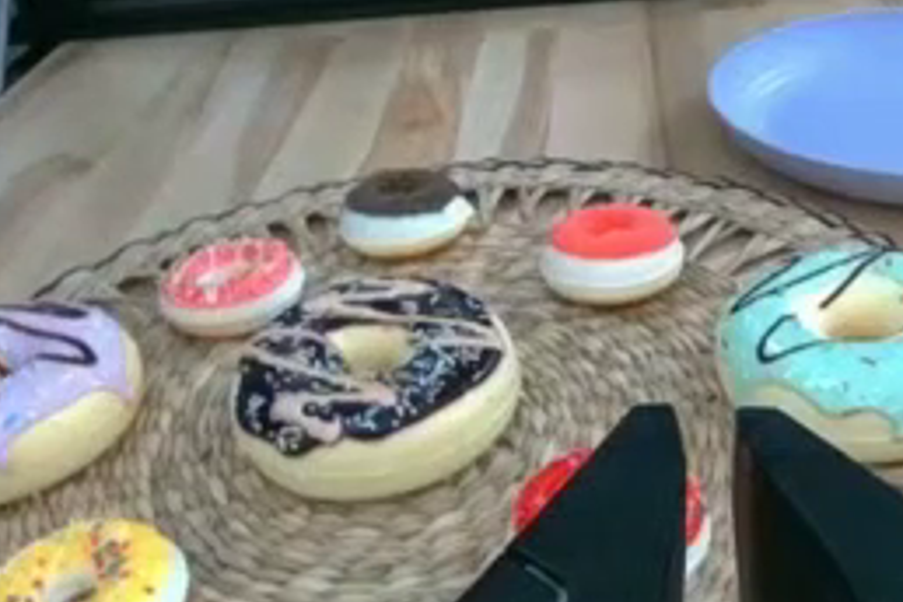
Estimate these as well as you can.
The true width of the chocolate-iced donut at pixel column 379, row 386 is 7.6 centimetres.
Along the camera's viewing axis, the mint-iced donut at pixel column 897, row 379 is 30.1 centimetres out.
A string stretched from the mint-iced donut at pixel column 897, row 379 to the chocolate-iced donut at pixel column 379, row 386 would measure 13.8 centimetres.
The depth of the chocolate-iced donut at pixel column 379, row 386 is 30.8 centimetres.
